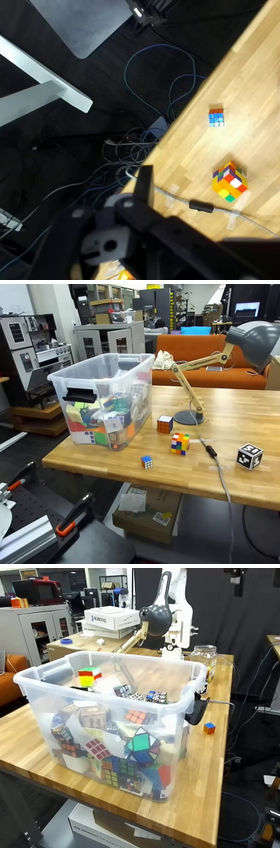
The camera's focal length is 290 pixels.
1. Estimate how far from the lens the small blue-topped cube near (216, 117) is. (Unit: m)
0.577
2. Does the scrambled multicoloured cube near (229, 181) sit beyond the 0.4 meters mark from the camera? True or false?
true
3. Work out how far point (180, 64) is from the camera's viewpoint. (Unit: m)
1.352
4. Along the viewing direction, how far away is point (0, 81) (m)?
1.659
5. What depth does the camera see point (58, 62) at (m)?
1.506
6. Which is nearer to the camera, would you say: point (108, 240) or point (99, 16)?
point (108, 240)
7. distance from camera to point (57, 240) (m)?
0.097
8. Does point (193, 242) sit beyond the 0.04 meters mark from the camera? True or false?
true
